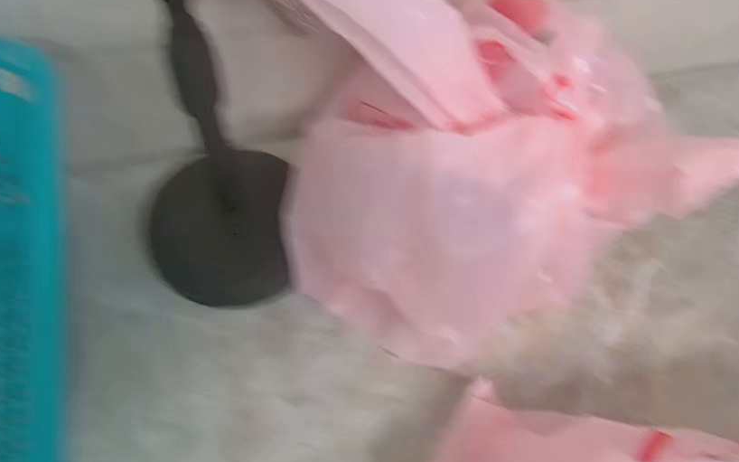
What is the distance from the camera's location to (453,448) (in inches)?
13.40

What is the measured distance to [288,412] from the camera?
1.187 ft

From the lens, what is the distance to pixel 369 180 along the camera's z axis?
1.113 feet

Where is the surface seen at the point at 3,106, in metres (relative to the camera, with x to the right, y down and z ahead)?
(-0.190, -0.059, 0.382)

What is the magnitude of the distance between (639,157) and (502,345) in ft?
0.464

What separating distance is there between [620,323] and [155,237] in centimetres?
30.9

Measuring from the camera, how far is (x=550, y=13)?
0.385m

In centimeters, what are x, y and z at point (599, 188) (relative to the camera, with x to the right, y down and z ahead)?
(12.8, -2.1, 32.1)

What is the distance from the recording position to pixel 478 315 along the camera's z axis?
344 mm

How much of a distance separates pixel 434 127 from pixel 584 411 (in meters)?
0.189

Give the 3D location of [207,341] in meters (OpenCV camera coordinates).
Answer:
(-0.093, 0.065, 0.386)

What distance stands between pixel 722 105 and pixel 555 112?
0.281 m

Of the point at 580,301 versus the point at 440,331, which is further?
the point at 580,301

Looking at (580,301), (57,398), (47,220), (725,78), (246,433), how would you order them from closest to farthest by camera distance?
1. (57,398)
2. (47,220)
3. (246,433)
4. (580,301)
5. (725,78)

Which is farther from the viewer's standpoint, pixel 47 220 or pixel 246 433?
pixel 246 433

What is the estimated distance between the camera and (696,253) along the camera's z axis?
424 mm

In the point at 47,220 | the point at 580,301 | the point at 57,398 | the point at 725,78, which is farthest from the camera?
the point at 725,78

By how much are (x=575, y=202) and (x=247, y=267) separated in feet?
0.681

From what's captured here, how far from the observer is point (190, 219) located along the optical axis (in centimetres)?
42.0

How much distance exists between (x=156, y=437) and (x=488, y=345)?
0.652 feet

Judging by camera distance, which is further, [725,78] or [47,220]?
[725,78]

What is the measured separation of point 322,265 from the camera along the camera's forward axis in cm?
38.4

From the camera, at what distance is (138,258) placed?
1.372 feet
